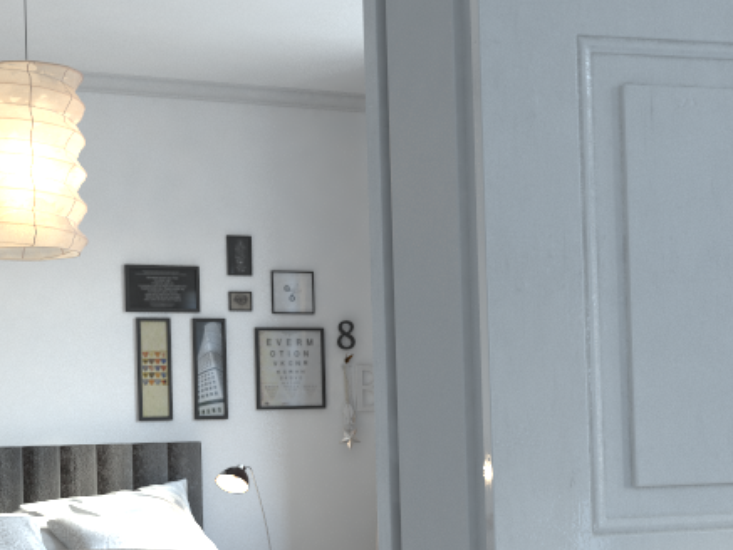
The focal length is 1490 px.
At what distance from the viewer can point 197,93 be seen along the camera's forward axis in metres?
7.55

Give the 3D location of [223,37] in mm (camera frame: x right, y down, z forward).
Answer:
(-621, -1037, 6752)

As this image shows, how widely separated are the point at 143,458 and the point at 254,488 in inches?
25.0

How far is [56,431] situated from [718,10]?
573cm

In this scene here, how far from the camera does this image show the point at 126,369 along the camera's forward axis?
732 centimetres

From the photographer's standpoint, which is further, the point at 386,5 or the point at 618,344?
the point at 386,5

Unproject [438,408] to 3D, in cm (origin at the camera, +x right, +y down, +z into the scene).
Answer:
(9, 17, 188)

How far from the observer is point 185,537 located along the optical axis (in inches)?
268

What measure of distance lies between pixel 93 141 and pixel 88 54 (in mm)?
529

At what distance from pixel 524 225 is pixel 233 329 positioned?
5.83 meters

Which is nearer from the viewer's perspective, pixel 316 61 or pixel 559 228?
pixel 559 228

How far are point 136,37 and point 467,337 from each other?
5161 mm

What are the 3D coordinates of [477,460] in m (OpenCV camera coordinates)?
(0.14, 0.23, 1.81)

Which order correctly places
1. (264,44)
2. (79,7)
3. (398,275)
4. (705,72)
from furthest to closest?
1. (264,44)
2. (79,7)
3. (398,275)
4. (705,72)

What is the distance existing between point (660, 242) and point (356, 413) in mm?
5973

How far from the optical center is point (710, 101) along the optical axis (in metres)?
1.85

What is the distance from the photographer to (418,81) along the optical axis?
6.44ft

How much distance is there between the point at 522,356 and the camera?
1.76m

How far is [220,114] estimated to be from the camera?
7.64 metres

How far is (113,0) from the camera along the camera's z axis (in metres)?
6.20

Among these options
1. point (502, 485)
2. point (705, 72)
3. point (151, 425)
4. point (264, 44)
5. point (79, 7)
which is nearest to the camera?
point (502, 485)

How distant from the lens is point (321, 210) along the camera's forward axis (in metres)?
7.78

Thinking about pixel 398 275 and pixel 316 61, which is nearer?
pixel 398 275
